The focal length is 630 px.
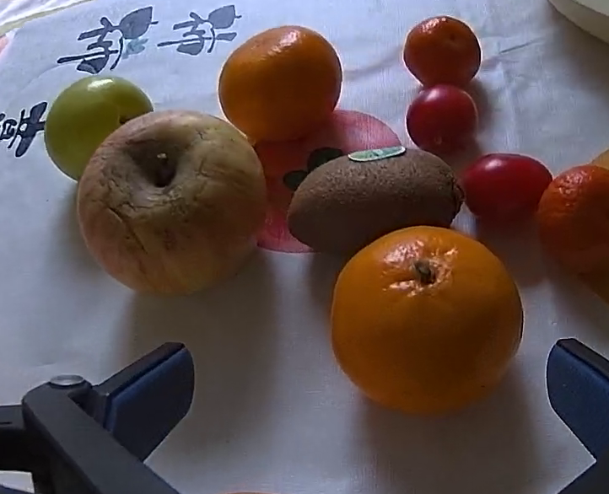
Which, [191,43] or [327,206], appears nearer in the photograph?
[327,206]

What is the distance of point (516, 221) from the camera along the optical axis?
23.1 cm

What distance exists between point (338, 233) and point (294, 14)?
0.639 feet

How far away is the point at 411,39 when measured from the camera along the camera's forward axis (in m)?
0.28

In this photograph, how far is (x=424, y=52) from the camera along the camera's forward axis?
28.1 cm

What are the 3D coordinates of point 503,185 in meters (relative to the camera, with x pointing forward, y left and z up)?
(0.227, -0.074, 0.023)

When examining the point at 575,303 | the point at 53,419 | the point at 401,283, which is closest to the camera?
the point at 53,419

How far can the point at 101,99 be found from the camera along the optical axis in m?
0.28

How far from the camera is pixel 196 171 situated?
0.718 feet

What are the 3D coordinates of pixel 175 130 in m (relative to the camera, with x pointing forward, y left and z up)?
(0.227, 0.048, 0.042)

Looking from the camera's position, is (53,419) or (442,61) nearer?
(53,419)

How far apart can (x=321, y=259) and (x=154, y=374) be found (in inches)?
5.11

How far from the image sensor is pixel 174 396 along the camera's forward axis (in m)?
0.14

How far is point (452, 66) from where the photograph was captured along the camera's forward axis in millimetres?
280

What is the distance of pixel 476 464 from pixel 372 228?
0.295 feet

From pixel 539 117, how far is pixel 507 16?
85 millimetres

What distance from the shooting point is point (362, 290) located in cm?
18.8

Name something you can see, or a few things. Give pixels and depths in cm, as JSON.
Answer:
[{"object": "big apple", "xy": [170, 200], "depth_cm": 21.4}, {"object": "bench", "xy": [550, 95], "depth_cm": 28.1}, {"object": "big orange", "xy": [426, 319], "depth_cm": 17.6}, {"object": "kiwi", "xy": [372, 200], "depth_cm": 22.2}]
